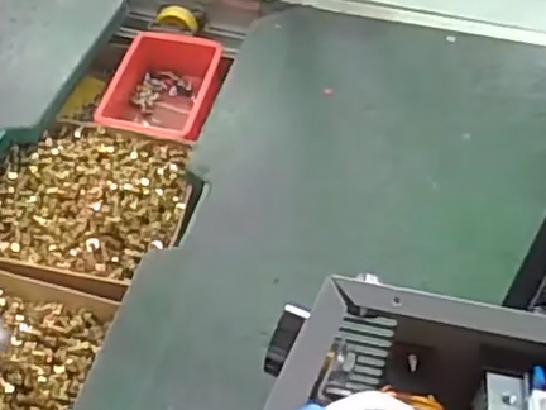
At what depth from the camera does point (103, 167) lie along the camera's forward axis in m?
0.659

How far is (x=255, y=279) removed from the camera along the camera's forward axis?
567 millimetres

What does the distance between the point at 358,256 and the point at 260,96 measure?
0.190 metres

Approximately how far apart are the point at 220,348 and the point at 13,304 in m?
0.173

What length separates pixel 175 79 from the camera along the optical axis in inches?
31.76

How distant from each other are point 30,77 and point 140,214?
18.6 cm

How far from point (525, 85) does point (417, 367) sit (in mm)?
381

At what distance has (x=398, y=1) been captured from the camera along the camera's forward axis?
790mm

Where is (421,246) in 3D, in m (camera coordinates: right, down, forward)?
(0.106, 0.028, 0.590)

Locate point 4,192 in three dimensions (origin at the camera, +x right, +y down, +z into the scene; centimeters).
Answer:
(-23.7, -1.0, 63.5)

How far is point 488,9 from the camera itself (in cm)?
78.3

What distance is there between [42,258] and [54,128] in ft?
0.487

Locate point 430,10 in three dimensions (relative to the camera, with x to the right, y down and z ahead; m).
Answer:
(0.155, -0.199, 0.783)

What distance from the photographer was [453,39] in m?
0.752

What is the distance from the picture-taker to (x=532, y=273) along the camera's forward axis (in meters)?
0.499

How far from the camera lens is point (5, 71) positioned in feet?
2.285

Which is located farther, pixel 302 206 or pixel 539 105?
pixel 539 105

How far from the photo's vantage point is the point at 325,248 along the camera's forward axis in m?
0.590

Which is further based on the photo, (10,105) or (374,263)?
(10,105)

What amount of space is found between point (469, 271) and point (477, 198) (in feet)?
0.239
